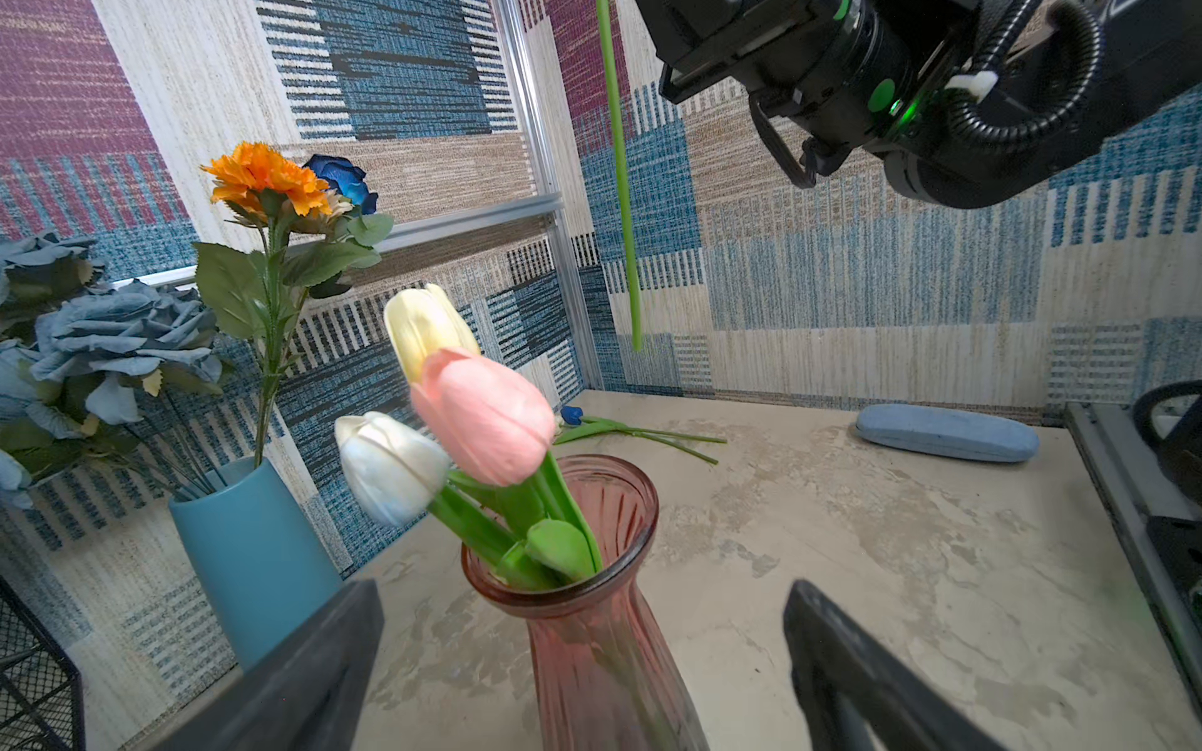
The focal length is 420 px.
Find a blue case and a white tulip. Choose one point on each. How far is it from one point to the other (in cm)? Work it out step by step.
Blue case: pixel (953, 434), depth ≈ 46.9 cm
White tulip: pixel (394, 465), depth ≈ 15.4 cm
Gap across the image ≈ 48.9 cm
Depth gap = 46.9 - 15.4 = 31.5 cm
Distance = √(gap across the image² + depth gap²) = √(48.9² + 31.5²) = 58.2 cm
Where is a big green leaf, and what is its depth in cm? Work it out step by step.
Location: (227, 275)
Edges: (226, 246), (234, 337)
Size in pixels = √((234 - 226)² + (337 - 246)²) = 91 px
True size ≈ 7.3 cm
Depth = focal length · true size / size in pixels = 420 · 7.3 / 91 = 33.7 cm
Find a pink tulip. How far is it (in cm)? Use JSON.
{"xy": [490, 418], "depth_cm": 12.9}
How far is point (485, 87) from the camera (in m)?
0.745
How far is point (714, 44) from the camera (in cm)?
19.5
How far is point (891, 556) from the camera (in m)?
0.391
